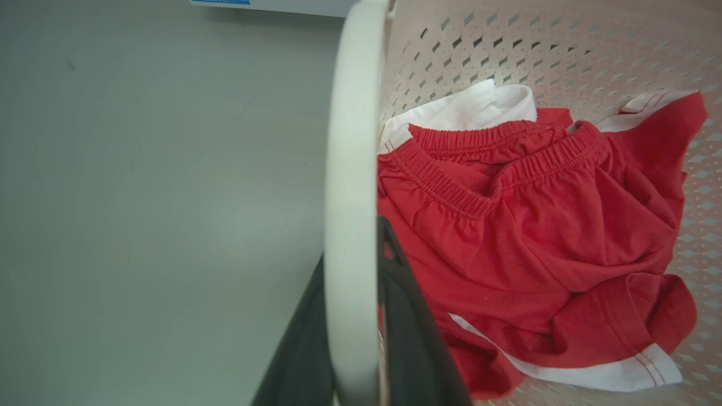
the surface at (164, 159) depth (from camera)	204 millimetres
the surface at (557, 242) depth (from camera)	164 millimetres
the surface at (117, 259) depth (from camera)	195 millimetres
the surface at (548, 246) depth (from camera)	165 millimetres
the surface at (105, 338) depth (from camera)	190 millimetres
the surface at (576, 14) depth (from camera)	129 millimetres
